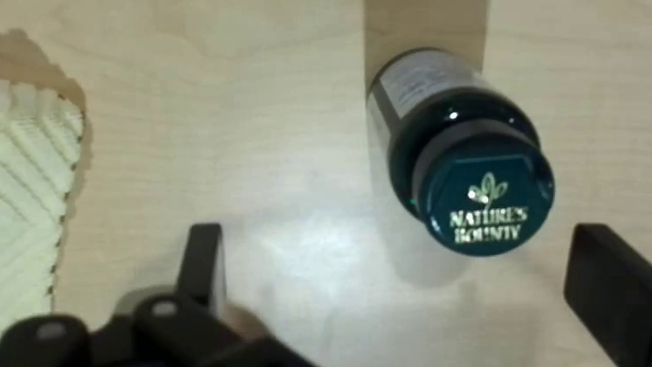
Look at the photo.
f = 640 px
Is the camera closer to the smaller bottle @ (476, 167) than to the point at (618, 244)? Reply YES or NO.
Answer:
NO
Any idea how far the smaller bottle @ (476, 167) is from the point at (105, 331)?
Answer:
0.115 m
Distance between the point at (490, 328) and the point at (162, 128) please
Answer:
0.196 m
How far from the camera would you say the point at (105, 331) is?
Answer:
0.114 m
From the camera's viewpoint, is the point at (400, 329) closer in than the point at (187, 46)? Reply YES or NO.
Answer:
NO
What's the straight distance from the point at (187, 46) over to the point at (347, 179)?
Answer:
0.096 m
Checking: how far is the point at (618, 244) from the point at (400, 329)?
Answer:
0.202 m
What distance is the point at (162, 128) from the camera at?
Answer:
0.291 m
